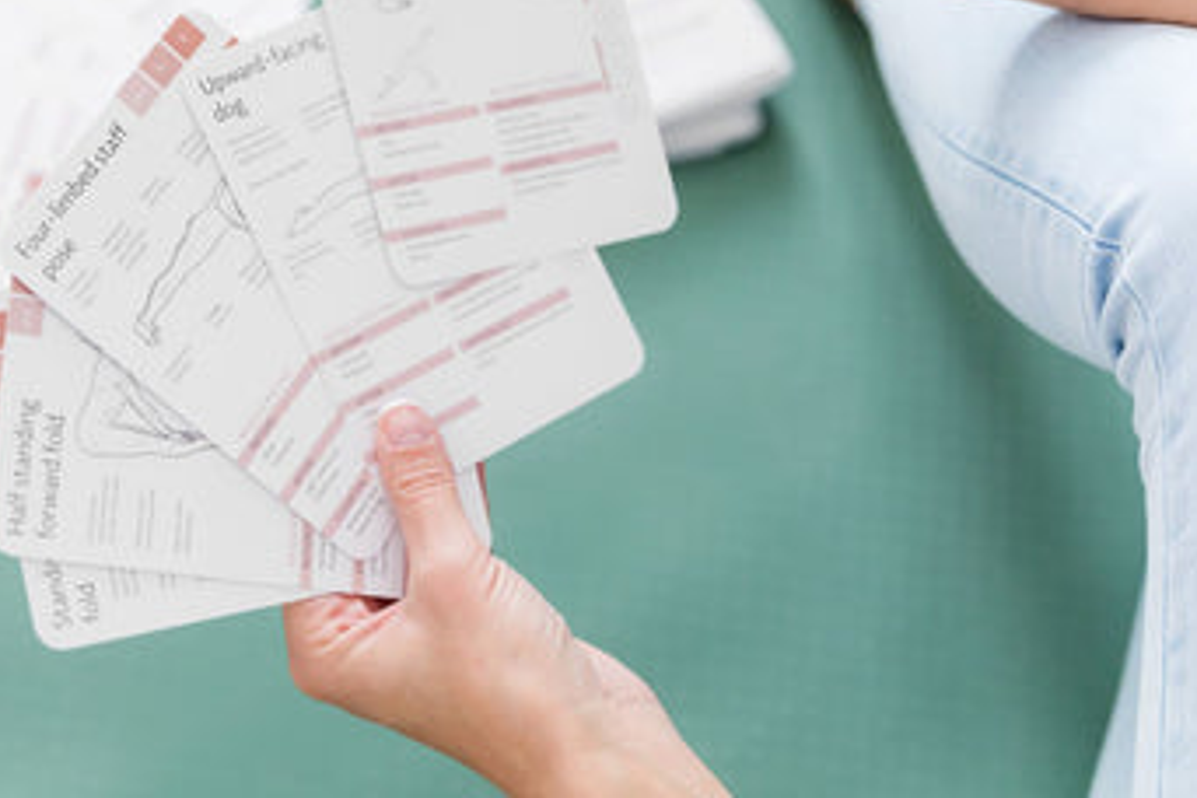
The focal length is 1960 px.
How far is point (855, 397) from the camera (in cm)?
63.2
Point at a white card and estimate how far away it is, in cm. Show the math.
Pixel: (190, 299)
Opposite edges: (92, 131), (351, 551)
Apparent size = sqrt((351 - 92)^2 + (551 - 131)^2) = 493 px
True size: about 12.7 cm
Depth = focal length * true size / apparent size = 1960 * 12.7 / 493 = 50.5 cm
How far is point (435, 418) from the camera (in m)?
0.522
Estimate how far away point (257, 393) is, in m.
0.510
